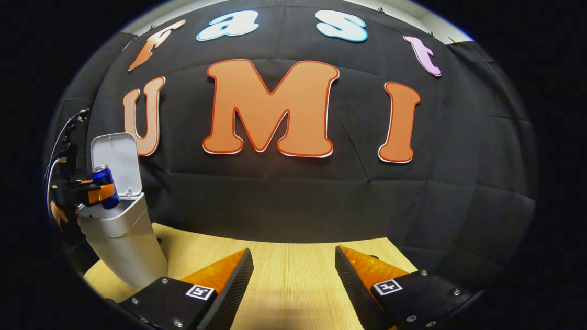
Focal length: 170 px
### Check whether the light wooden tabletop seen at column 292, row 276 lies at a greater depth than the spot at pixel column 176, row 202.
no

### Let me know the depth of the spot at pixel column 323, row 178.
roughly 20.0 inches

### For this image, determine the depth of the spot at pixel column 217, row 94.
roughly 16.2 inches

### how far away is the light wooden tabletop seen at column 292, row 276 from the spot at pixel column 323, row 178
roughly 14.8 inches

